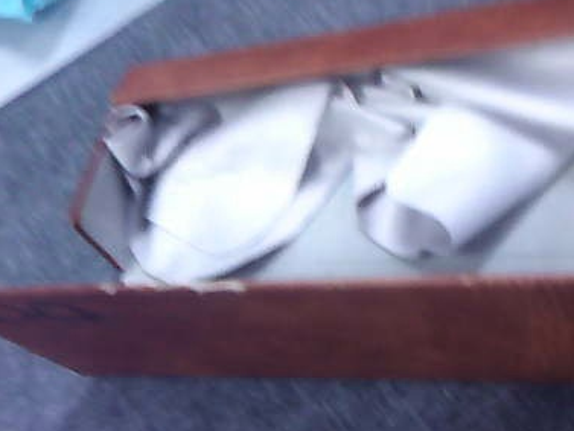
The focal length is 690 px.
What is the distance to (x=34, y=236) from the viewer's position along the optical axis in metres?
0.234

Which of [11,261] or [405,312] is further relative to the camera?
[11,261]

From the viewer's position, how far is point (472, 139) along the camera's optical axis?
0.564 ft

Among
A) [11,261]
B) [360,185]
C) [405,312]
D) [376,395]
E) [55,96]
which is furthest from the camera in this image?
[55,96]

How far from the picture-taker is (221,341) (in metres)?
0.152

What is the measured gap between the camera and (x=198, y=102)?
20.7 centimetres

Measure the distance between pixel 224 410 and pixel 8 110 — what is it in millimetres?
154

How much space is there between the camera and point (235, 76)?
7.76 inches

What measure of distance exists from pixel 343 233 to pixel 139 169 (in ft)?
0.215

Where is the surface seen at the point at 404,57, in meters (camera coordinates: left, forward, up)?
(-0.030, 0.176, 0.040)

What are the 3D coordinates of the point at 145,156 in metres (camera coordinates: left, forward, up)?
(0.042, 0.209, 0.018)

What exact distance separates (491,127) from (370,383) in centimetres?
7.0

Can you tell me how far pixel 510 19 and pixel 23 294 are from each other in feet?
0.422

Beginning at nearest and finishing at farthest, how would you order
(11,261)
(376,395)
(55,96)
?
1. (376,395)
2. (11,261)
3. (55,96)

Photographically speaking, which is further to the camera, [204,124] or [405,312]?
[204,124]

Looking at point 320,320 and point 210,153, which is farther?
point 210,153

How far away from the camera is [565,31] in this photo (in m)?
0.160

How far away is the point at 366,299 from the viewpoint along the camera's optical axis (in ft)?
0.384

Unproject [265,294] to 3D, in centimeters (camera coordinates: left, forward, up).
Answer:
(0.4, 12.2, -1.4)

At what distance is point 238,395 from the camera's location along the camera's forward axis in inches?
6.99

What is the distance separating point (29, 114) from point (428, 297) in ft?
0.647

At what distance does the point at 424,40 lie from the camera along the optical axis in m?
0.177
